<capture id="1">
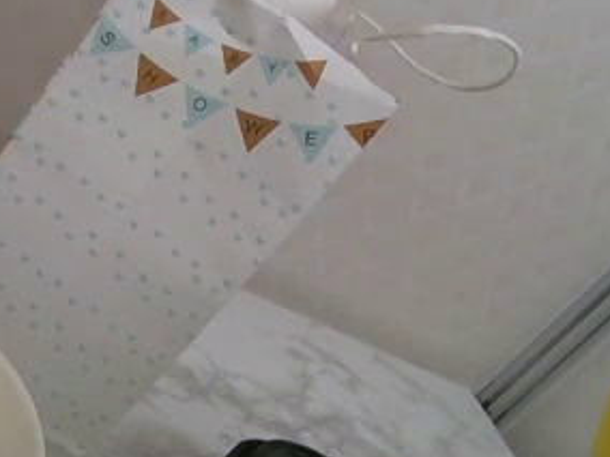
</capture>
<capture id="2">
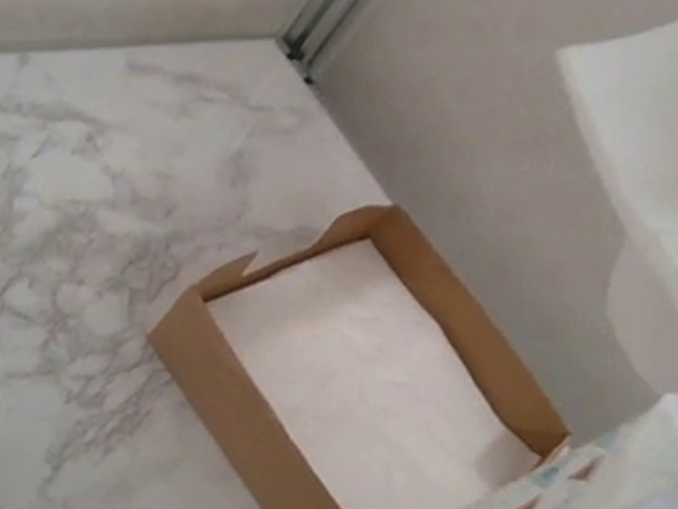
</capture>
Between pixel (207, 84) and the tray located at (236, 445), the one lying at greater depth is pixel (207, 84).
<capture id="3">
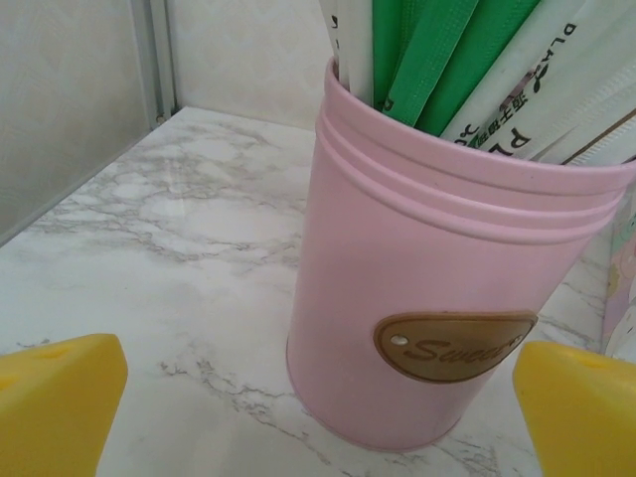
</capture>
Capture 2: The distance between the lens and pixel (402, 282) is 0.610 m.
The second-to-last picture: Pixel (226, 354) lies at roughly 0.434 m from the camera.
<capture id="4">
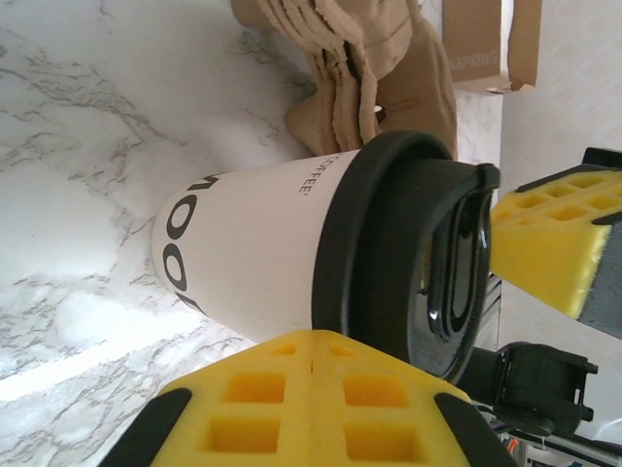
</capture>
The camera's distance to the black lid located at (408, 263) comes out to 0.089 m.
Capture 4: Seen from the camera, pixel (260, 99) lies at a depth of 0.209 m.
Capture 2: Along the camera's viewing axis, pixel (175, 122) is 0.600 m out.
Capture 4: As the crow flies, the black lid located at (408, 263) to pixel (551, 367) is 0.400 m.
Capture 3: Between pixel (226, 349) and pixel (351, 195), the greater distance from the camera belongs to pixel (226, 349).
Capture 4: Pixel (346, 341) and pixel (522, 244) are 0.087 m apart.
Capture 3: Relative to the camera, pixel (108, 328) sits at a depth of 0.220 m.
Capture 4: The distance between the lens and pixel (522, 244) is 0.135 m.
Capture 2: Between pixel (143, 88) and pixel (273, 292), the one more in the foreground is pixel (273, 292).
